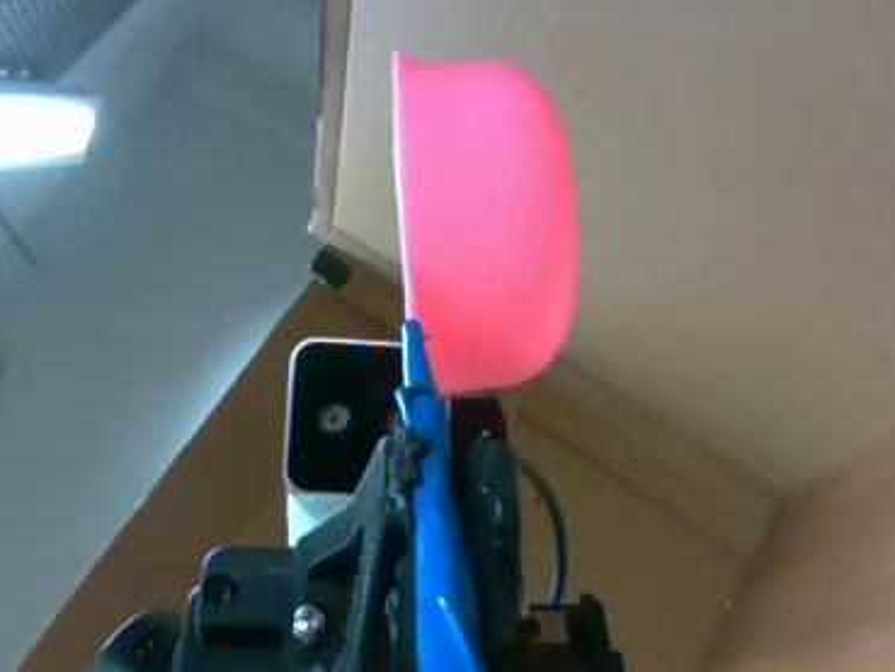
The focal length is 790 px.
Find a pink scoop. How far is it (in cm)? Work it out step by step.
Pixel: (486, 183)
Edge pixels: (476, 60), (500, 387)
Size in pixels = √((500 − 476)² + (387 − 60)²) = 328 px
Real size ≈ 6.2 cm
Depth = focal length × real size ÷ size in pixels = 790 × 6.2 ÷ 328 = 14.9 cm
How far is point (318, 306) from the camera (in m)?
1.173
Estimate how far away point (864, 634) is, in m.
0.717
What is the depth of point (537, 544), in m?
1.048
